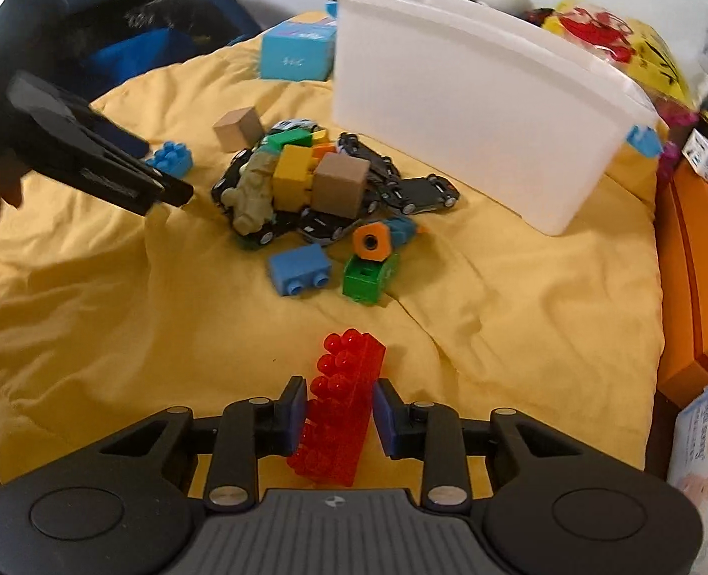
greater camera distance (the white bin at [470, 114], the yellow cloth at [95, 289]):
white bin
the tan cube at [239, 128] observed depth (mm):
272
sensor-to-red brick at [340, 404] distance (mm):
136
the blue box at [298, 54] z distance from camera (mm):
368
